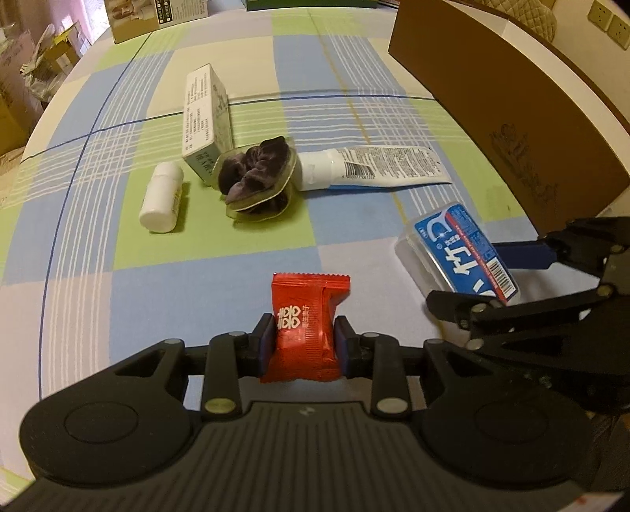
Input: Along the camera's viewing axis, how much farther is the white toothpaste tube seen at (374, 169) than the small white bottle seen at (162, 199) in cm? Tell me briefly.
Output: Estimated 3.5cm.
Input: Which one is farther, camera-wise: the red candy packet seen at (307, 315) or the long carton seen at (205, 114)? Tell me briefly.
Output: The long carton is the more distant one.
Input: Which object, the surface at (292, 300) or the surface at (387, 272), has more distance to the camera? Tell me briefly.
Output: The surface at (387, 272) is the more distant one.
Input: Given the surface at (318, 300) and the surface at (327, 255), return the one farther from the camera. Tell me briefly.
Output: The surface at (327, 255), by depth.
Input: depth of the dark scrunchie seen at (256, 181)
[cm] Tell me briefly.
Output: Looks like 17.0cm.
